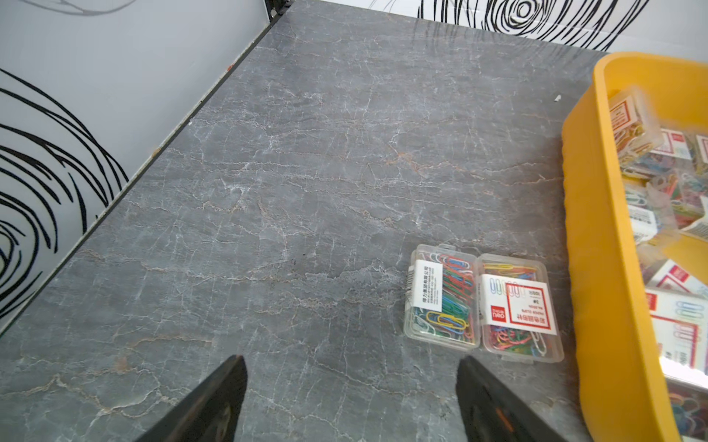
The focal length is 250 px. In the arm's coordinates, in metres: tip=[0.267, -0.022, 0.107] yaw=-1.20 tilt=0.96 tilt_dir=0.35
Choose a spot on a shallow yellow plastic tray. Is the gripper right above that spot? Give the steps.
Shallow yellow plastic tray: pixel (625, 406)
Going straight down, the gripper lands at: (347, 364)
Offset right in the image ≈ 0.149 m
Offset up in the image ≈ -0.019 m
Image right, in the arm's axes = (cos(yaw), sin(yaw)) = (cos(-1.20), sin(-1.20)) = (0.362, -0.932)
Image up, in the arm's axes = (-sin(yaw), cos(yaw)) = (0.932, 0.362)
Move = offset right × image right + offset up × image up = 0.149 × (0.362, -0.932) + (-0.019) × (0.932, 0.362) = (0.036, -0.146) m
Target = tip + move = (0.267, -0.022) + (0.036, -0.146) = (0.303, -0.168) m
Length of the move = √(0.036² + (-0.146)²) = 0.150 m
Lined up (within 0.02 m)? 0.150 ≥ 0.02, so no
